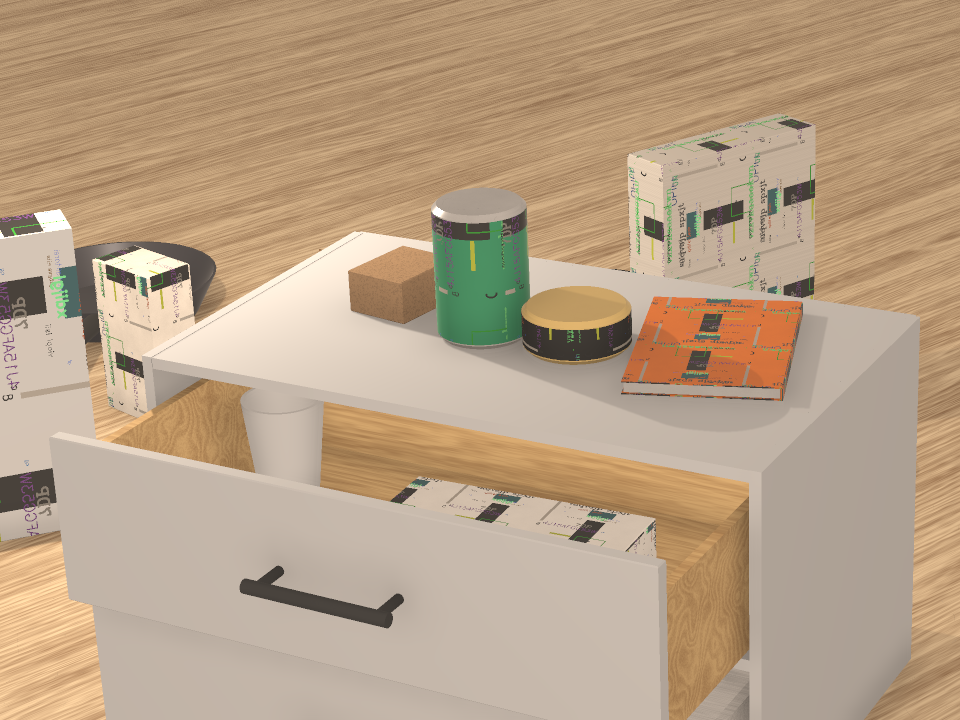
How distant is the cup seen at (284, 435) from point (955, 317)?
1.05 m.
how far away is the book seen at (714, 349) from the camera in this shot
1.82 m.
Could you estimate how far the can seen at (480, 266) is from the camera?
1.84 m.
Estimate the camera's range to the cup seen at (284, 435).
1.91 m.
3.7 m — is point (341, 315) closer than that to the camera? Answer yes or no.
Yes.
